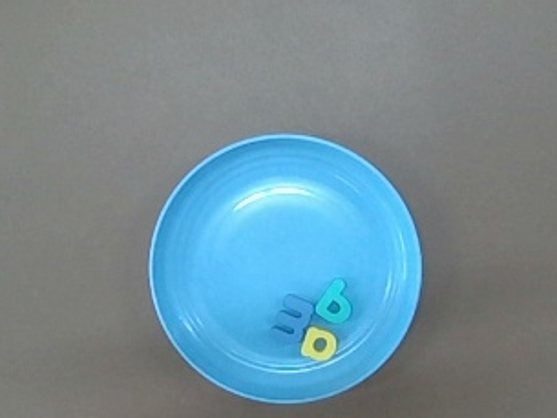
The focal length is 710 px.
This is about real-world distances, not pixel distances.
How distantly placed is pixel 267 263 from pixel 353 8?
0.195m

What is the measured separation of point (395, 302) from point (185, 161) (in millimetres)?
187

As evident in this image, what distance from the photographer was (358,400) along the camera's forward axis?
1.768 ft

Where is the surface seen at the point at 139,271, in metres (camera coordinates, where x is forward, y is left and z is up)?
(0.540, 0.106, -0.048)

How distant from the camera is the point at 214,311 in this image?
0.533 metres

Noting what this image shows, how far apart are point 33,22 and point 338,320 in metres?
0.313

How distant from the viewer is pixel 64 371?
0.548 metres

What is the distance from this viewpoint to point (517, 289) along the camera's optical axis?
20.83 inches

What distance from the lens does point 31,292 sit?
21.46 inches

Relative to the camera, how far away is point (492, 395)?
1.752ft

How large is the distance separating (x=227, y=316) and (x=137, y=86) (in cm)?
18.3

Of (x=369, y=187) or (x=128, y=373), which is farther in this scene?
(x=128, y=373)

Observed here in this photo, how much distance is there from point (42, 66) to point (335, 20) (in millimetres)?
217

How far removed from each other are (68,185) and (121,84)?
0.278 feet

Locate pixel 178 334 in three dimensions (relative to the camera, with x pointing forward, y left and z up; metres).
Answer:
(0.517, 0.074, -0.093)

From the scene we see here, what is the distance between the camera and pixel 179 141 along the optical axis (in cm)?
53.4

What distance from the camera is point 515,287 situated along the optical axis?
52.9 cm

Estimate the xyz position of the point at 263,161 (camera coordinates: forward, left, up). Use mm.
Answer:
(521, 10, 33)

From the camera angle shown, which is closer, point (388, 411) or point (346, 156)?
point (346, 156)

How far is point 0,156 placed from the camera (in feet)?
1.772

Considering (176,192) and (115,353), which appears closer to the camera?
(176,192)
